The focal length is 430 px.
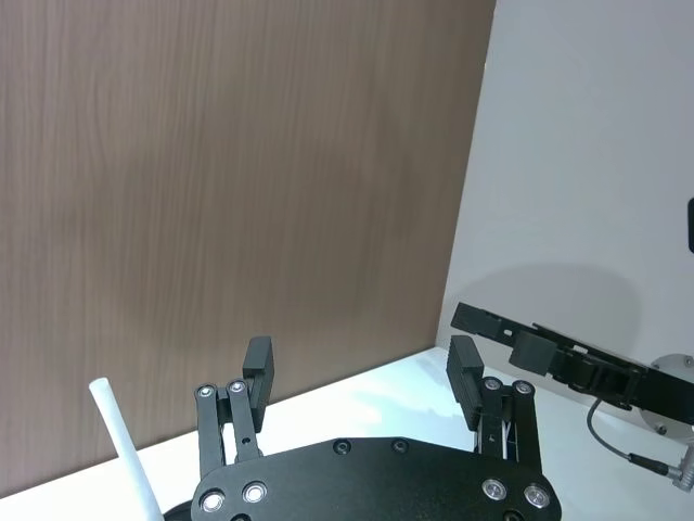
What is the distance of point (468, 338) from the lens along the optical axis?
17.7 centimetres

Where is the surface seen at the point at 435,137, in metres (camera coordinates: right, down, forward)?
(0.156, -0.219, 0.746)

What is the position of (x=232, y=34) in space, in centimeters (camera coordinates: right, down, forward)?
(-11.6, -23.3, 43.2)

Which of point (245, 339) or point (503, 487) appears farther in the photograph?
point (245, 339)

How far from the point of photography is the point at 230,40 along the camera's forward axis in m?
0.433

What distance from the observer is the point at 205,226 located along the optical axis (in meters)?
0.461

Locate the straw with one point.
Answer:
(123, 443)

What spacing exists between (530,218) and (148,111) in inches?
25.37

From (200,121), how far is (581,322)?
2.199 ft

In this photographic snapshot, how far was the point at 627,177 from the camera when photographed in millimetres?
661

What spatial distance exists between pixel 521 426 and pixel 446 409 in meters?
0.550

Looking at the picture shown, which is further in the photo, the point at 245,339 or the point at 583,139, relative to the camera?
the point at 583,139

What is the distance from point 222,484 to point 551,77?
810mm

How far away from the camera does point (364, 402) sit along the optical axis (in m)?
0.638

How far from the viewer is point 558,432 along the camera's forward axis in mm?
641

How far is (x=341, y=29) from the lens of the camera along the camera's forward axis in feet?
1.753

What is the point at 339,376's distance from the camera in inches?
27.54

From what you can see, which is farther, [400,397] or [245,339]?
[400,397]
